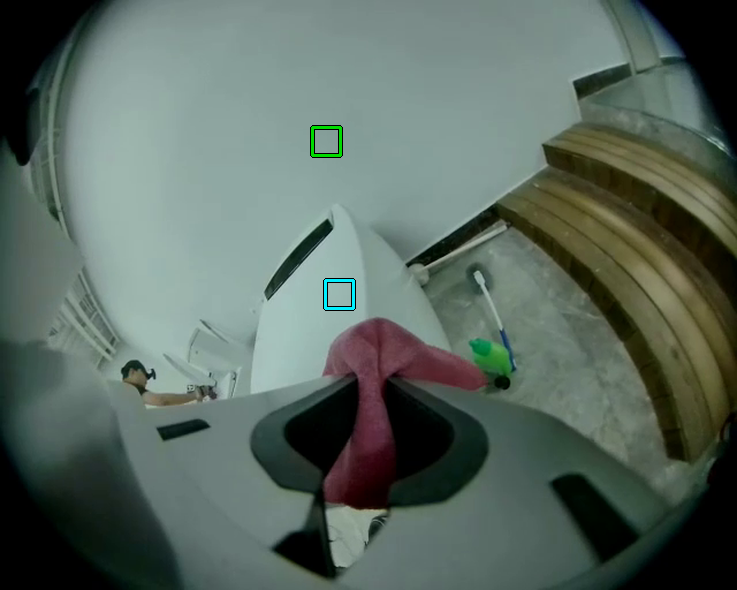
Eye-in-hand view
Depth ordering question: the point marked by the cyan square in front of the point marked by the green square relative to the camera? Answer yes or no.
Yes
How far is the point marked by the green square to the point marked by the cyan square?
About 528 mm
